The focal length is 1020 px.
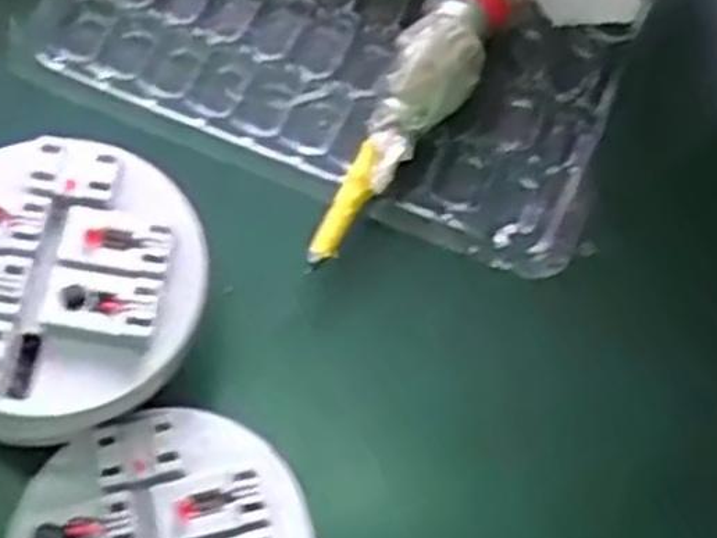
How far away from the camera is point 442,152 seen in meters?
0.427

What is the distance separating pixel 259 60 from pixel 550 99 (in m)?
0.126

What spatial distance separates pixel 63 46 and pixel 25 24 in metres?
0.022

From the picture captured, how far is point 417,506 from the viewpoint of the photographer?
1.507 ft

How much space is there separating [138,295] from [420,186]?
0.433 ft

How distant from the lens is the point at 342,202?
39.8cm

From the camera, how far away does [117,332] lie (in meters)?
0.340

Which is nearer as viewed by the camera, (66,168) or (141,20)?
(66,168)

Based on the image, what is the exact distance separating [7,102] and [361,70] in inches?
5.99

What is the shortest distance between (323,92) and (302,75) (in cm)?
1.2

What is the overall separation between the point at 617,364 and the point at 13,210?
27.0 centimetres

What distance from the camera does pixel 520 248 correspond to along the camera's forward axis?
0.410 meters

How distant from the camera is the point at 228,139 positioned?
427 mm

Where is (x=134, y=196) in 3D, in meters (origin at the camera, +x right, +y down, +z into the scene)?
(-0.079, -0.025, 0.359)

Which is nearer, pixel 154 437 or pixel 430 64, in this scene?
pixel 154 437

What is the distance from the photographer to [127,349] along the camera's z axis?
1.128 feet

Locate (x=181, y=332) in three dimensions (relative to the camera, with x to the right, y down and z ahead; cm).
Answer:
(-6.1, 2.2, 34.9)

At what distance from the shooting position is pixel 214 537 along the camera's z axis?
0.344m

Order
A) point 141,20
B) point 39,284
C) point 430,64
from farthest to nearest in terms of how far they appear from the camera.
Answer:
point 141,20, point 430,64, point 39,284

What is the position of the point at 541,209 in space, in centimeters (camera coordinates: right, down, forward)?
(7.4, -2.4, 41.6)

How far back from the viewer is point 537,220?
41.6 cm

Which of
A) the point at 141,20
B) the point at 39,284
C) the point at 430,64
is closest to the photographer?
the point at 39,284

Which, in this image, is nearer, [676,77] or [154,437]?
[154,437]
